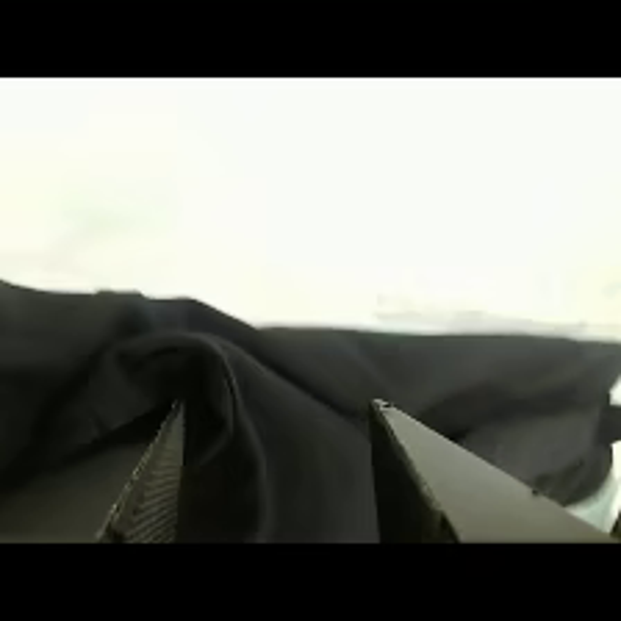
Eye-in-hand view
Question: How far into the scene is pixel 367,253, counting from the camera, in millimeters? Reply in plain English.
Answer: Pixel 367,253 appears at a camera distance of 283 mm.

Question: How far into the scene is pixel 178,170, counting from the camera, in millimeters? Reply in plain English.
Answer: Pixel 178,170 appears at a camera distance of 201 mm.

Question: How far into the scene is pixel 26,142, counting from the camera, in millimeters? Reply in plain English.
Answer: Pixel 26,142 appears at a camera distance of 166 mm.

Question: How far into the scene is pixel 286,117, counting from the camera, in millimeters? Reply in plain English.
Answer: Pixel 286,117 appears at a camera distance of 226 mm.

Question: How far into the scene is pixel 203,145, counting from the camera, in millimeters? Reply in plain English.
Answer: Pixel 203,145 appears at a camera distance of 205 mm.

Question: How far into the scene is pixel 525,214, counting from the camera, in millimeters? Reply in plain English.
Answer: Pixel 525,214 appears at a camera distance of 380 mm.

